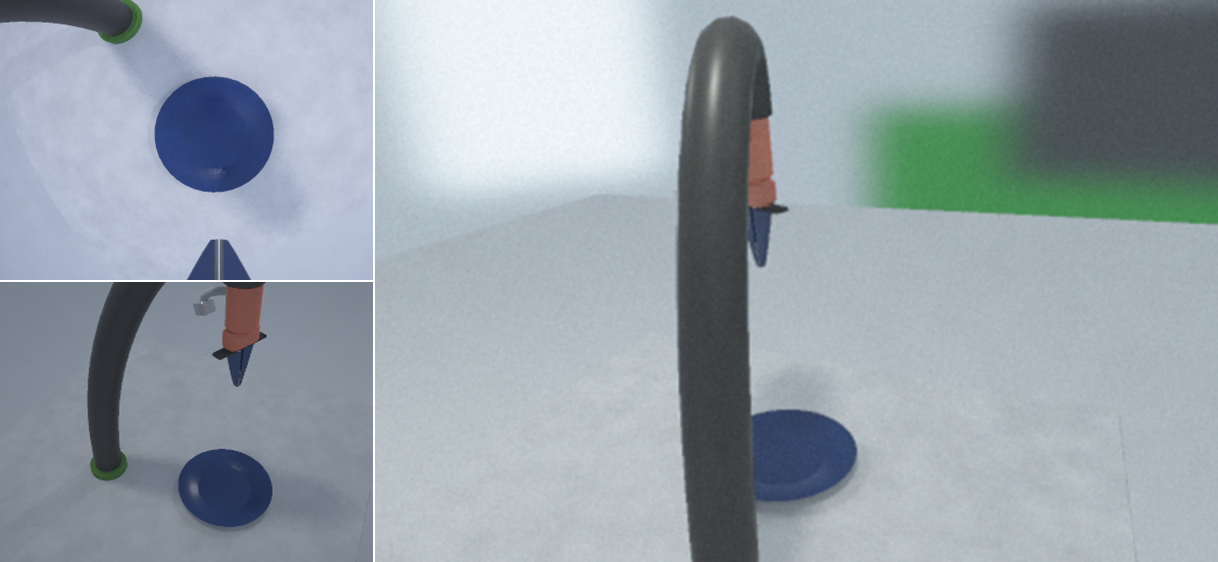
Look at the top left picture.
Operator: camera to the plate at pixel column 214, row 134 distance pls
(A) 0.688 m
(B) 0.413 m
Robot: B
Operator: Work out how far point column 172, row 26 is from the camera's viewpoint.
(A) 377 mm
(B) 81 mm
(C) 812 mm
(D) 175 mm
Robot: A
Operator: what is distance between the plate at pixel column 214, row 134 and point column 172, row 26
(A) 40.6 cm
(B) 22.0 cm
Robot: B
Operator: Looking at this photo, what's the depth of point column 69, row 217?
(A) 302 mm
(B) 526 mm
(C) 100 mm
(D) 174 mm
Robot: B
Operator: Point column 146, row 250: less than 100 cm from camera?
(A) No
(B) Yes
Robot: B
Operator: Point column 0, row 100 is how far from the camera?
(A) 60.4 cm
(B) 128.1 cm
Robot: B
